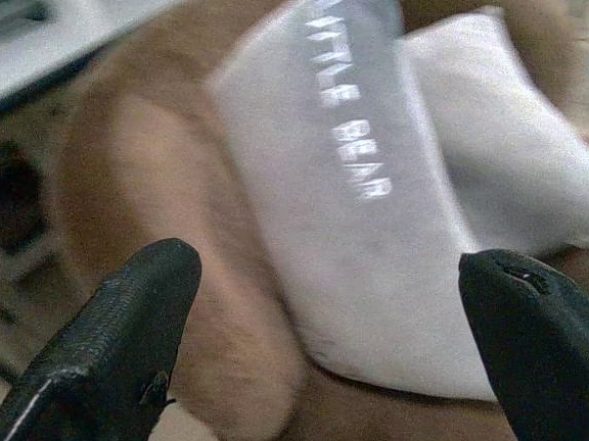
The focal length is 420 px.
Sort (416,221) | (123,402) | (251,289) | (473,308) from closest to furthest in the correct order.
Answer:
(123,402), (473,308), (416,221), (251,289)

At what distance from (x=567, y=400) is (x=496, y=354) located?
0.80 inches

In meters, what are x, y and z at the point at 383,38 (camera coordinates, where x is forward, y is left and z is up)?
(0.355, -0.076, 0.155)

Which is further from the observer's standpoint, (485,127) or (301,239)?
(485,127)

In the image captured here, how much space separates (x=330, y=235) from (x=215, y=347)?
0.151m

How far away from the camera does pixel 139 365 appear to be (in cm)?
6.8

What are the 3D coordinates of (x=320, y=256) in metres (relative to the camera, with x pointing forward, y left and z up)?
(0.412, -0.026, -0.036)

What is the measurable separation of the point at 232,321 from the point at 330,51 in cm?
26.3

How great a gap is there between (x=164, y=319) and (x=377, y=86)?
324mm

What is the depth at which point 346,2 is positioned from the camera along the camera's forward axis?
35.2 cm

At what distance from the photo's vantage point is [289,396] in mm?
474

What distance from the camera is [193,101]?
0.561 meters

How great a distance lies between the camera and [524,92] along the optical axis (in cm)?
56.3

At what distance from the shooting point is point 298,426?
49.8 centimetres

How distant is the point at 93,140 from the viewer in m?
0.464

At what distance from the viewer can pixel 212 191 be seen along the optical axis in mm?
528

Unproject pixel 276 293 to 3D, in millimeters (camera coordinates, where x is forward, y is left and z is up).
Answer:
(551, 23, -97)

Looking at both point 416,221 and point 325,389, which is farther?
point 325,389

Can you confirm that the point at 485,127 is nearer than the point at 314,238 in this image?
No

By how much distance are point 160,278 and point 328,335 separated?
0.397 meters

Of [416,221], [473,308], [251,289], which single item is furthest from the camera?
[251,289]

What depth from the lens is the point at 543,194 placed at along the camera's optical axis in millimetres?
491

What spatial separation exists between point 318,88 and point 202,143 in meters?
0.237
